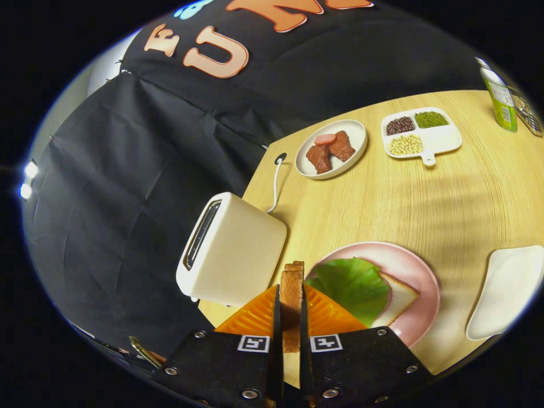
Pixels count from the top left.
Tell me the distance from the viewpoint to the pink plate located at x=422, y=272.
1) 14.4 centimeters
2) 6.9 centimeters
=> 1
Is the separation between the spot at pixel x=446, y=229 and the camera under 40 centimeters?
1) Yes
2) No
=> 1
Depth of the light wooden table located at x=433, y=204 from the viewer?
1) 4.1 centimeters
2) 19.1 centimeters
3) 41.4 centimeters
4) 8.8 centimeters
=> 2
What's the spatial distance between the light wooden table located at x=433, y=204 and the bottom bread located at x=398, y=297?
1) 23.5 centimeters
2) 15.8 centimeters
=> 2
